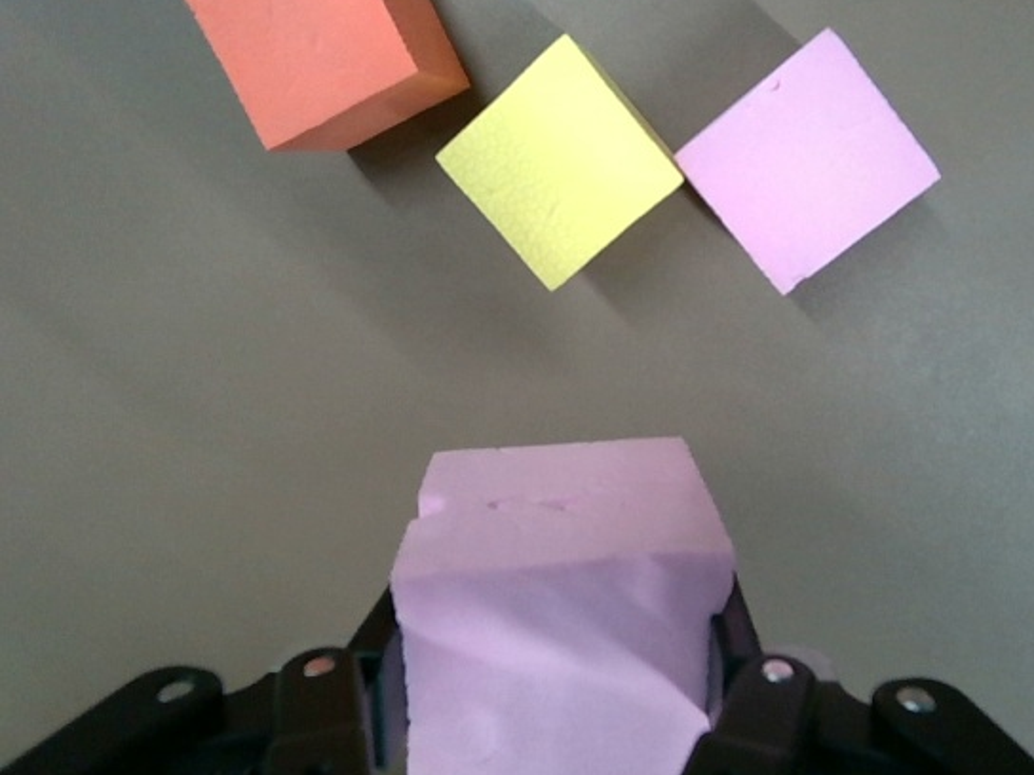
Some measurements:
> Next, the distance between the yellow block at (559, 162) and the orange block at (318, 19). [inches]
Around 3.6 inches.
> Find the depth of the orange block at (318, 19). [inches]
Roughly 9.4 inches.
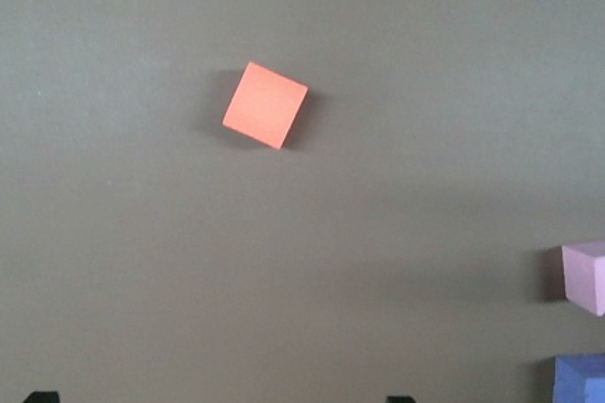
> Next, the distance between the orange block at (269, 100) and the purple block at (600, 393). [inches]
Around 17.5 inches.
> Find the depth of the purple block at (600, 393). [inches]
Roughly 21.8 inches.
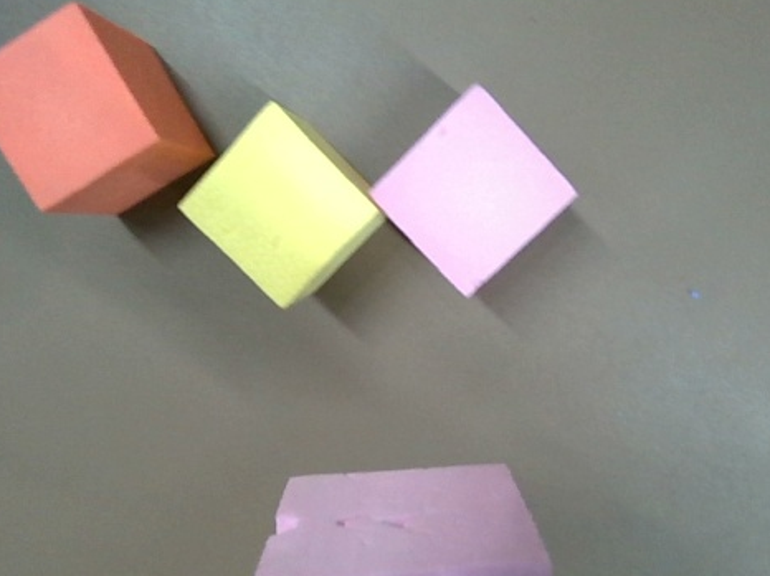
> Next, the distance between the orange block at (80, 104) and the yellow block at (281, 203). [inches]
Around 3.6 inches.
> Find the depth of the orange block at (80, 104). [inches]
Roughly 10.2 inches.
